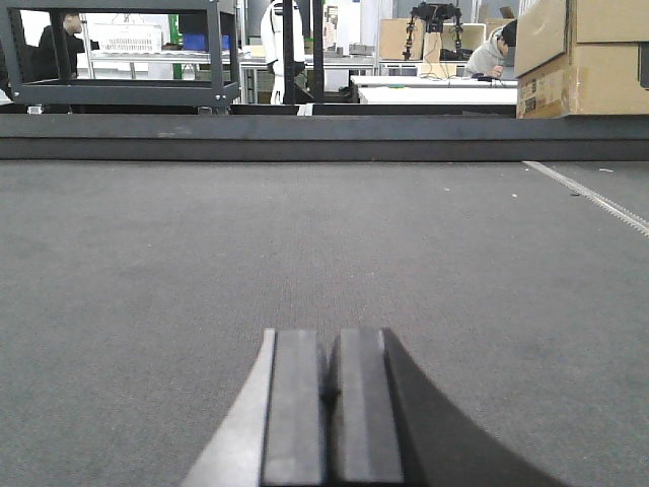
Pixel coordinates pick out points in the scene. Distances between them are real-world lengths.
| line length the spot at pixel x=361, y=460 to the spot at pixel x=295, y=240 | 51.2 cm |
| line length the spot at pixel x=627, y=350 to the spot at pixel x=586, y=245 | 21.3 cm |
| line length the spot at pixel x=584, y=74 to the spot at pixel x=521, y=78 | 24.1 cm |
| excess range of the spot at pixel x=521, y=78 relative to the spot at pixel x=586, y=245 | 53.6 cm |
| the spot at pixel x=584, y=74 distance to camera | 87.4 cm |
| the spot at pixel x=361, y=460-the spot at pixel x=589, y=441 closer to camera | the spot at pixel x=361, y=460 |
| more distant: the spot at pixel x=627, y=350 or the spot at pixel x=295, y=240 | the spot at pixel x=295, y=240 |
